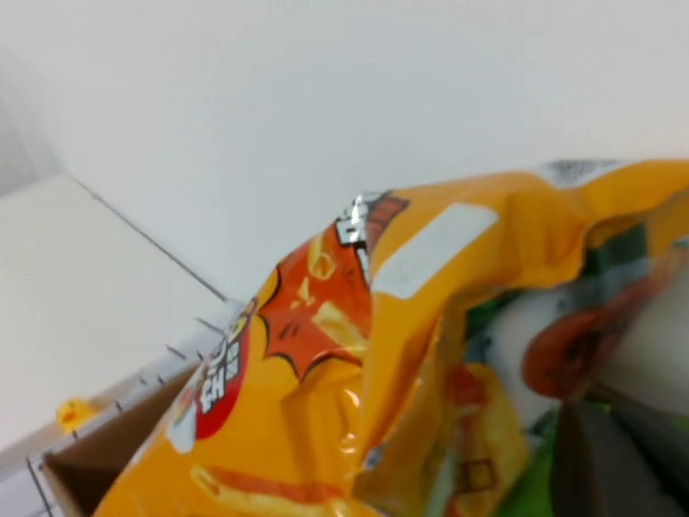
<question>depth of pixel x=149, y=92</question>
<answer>Roughly 576 mm.</answer>
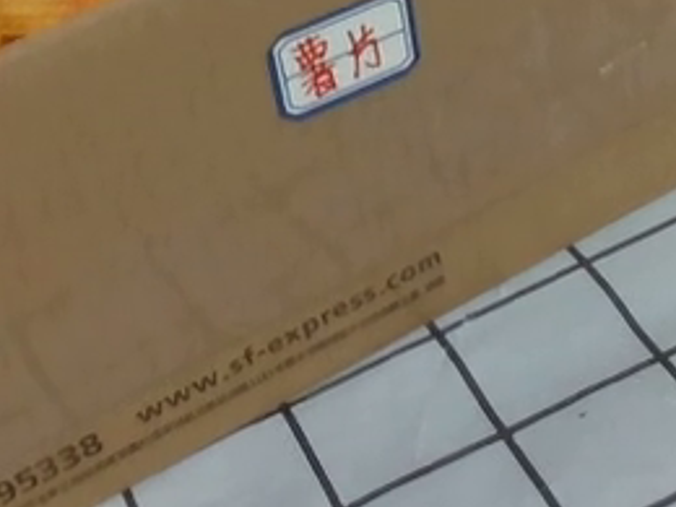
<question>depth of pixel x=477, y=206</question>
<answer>Roughly 429 mm.</answer>
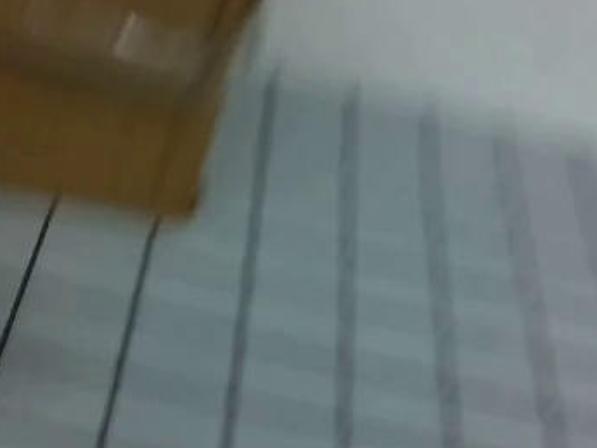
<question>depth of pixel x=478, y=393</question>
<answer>Roughly 463 mm.</answer>
